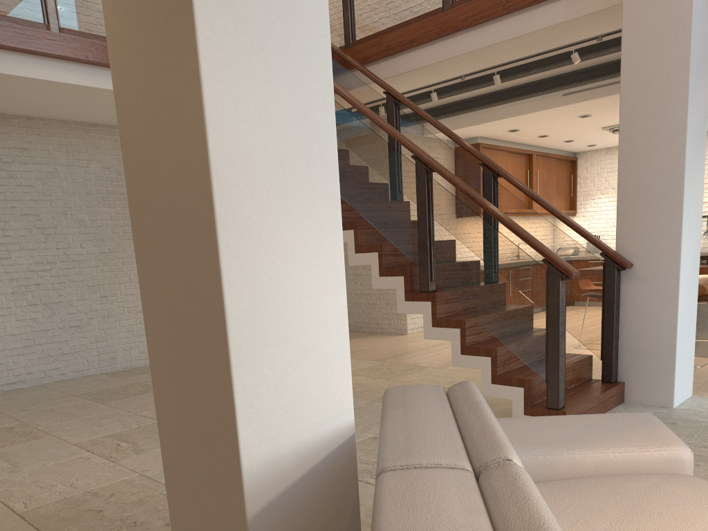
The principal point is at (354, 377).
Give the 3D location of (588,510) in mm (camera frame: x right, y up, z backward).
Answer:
(724, -410, -1864)

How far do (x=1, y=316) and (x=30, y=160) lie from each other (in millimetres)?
1704

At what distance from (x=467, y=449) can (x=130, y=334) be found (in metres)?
6.64

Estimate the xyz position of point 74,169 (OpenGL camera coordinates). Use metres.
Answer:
(-3.15, 2.35, -6.78)

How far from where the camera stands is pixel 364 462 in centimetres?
365

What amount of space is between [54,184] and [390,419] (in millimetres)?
6298

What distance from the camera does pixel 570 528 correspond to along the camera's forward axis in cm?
178

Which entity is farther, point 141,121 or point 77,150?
point 77,150

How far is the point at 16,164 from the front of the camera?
637cm

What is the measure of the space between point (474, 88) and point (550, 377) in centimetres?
405

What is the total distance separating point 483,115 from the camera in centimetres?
801

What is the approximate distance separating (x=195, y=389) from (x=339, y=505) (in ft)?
1.92

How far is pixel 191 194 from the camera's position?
1.55 metres

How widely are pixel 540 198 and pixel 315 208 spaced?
3483 mm

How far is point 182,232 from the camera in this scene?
161cm

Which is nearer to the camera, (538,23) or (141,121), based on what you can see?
(141,121)

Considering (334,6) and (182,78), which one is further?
(334,6)

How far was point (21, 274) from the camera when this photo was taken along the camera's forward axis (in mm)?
6499

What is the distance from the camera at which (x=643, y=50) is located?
4073 mm

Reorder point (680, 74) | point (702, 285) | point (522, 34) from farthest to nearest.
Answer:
point (702, 285), point (522, 34), point (680, 74)

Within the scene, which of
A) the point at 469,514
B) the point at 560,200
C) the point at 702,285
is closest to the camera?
the point at 469,514

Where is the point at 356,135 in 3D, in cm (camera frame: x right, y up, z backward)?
(2, 190, -472)

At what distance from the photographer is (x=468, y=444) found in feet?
5.30
